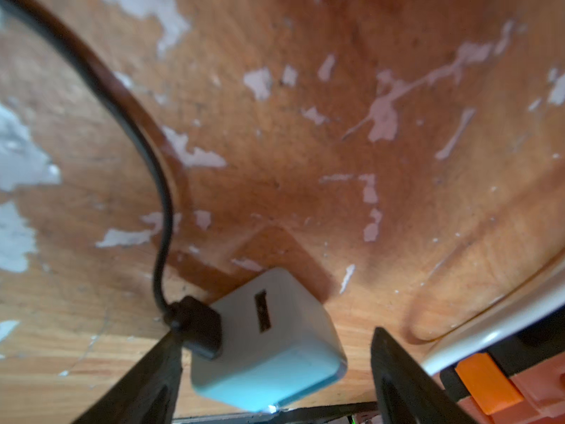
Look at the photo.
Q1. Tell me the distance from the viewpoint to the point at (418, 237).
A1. approx. 3.9 inches

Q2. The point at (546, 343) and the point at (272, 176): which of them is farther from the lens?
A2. the point at (546, 343)

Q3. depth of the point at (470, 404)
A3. approx. 9.5 inches

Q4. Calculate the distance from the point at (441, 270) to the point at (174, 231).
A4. approx. 5.0 inches

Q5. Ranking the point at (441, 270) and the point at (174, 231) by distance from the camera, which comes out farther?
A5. the point at (441, 270)

